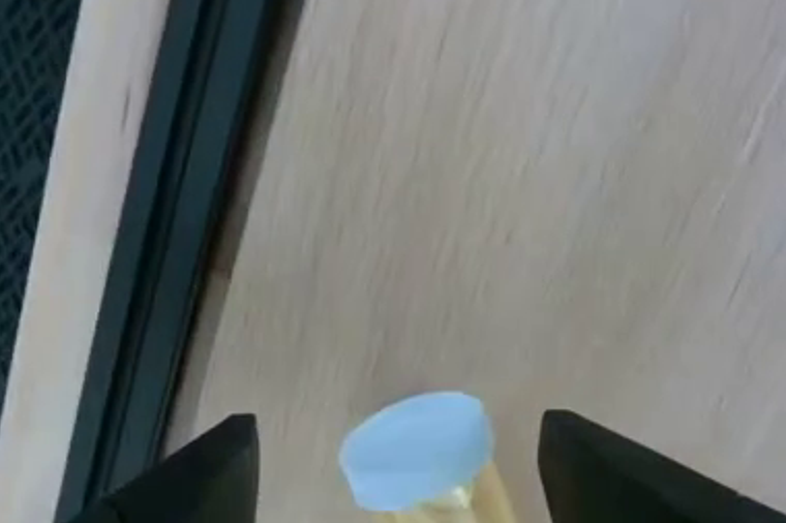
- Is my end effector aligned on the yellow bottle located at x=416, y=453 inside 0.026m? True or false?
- True.
